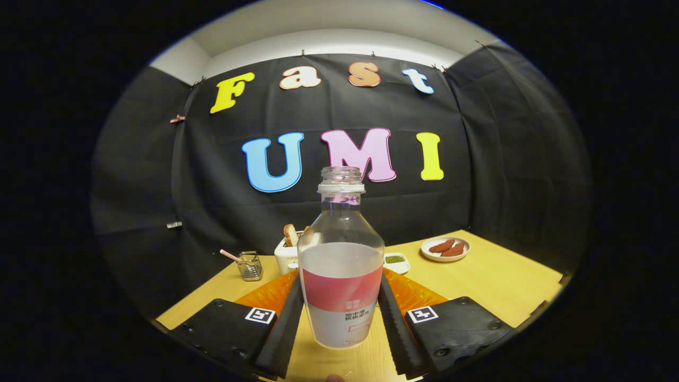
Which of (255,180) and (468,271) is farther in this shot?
(255,180)

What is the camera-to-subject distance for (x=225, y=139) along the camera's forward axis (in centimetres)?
68.9

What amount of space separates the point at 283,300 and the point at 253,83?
1164 mm

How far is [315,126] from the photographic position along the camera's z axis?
2.479 feet

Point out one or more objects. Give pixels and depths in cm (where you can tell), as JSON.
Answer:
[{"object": "white toaster", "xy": [286, 254], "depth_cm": 41.9}, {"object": "light wooden table", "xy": [493, 286]}, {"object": "plate", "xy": [445, 248], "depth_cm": 55.9}, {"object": "clear plastic bottle", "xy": [341, 265]}, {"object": "small wire-mesh holder", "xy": [250, 266]}]

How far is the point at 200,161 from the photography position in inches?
26.13

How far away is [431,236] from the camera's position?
864 millimetres

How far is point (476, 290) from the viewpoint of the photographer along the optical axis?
306 mm

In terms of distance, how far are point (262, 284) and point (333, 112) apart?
35.66 inches

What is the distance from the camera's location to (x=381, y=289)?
0.114m

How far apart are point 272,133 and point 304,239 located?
79.1cm

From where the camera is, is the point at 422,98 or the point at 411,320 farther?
the point at 422,98

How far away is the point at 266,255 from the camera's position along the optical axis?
28.01 inches

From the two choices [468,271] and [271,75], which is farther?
[271,75]

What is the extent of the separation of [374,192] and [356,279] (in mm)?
721

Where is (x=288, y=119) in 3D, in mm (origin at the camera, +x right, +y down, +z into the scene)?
(-272, -442, 737)

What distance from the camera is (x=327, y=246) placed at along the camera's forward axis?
3.99 inches

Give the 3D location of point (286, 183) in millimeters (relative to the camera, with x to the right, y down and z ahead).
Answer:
(-261, -73, 742)
